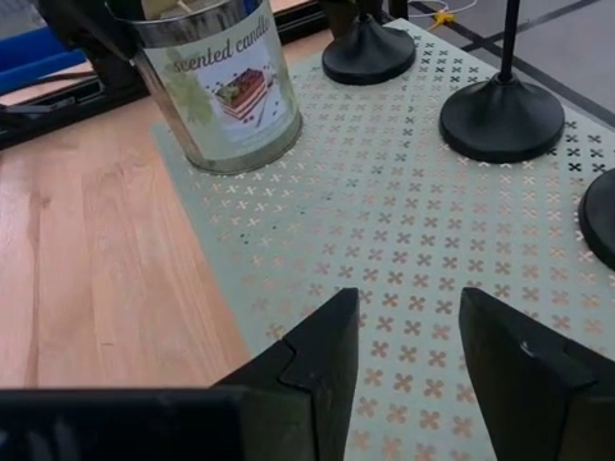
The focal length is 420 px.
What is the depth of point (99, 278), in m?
0.40
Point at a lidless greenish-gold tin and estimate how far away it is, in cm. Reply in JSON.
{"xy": [218, 83], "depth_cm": 20.1}
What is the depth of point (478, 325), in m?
0.09
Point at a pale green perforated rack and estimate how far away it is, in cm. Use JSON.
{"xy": [378, 219], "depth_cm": 21.4}
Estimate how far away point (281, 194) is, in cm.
23.5
